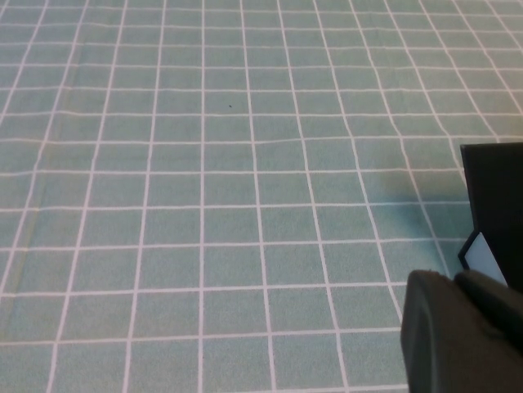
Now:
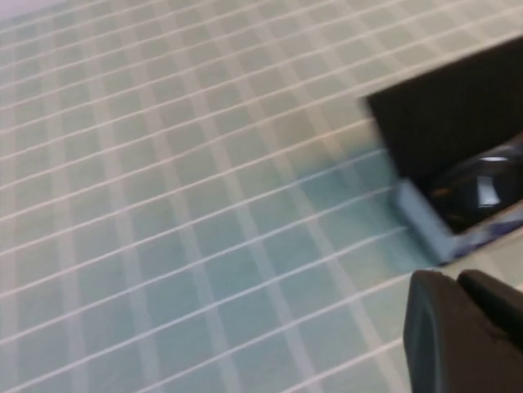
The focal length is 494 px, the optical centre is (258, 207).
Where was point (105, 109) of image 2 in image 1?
[210, 78]
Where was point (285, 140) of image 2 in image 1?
[371, 161]
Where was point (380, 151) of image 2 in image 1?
[462, 203]
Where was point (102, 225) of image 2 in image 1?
[182, 180]
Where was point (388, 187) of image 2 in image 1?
[461, 239]
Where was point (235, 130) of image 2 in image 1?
[326, 137]
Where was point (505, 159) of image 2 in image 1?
out of view
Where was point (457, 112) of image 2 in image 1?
out of view
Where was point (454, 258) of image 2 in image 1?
hidden
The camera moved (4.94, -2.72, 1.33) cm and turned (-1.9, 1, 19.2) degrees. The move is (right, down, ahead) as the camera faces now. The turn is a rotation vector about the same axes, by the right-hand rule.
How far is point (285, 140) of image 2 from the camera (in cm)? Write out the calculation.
In image 1: (371, 161)
Lens distortion: small
Corrected for the turn = (371, 161) rotated by (1.9, -1, -19.2) degrees = (339, 112)
Disparity in x = 339 - 285 = 54 px
Pixels from centre = 339 - 258 = 81 px
Depth = (focal length * move right - pixels from centre * move ahead) / disparity = (494 * 4.94 - 81 * 1.33) / 54 = (2440.36 - 107.73) / 54 = 2332.63 / 54 = 43.2 cm
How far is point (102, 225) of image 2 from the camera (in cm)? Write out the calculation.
In image 1: (182, 180)
Lens distortion: small
Corrected for the turn = (182, 180) rotated by (1.9, -1, -19.2) degrees = (166, 192)
Disparity in x = 166 - 102 = 64 px
Pixels from centre = 166 - 258 = -92 px
Depth = (focal length * move right - pixels from centre * move ahead) / disparity = (494 * 4.94 - (-92) * 1.33) / 64 = (2440.36 - (-122.36)) / 64 = 2562.72 / 64 = 40.0 cm
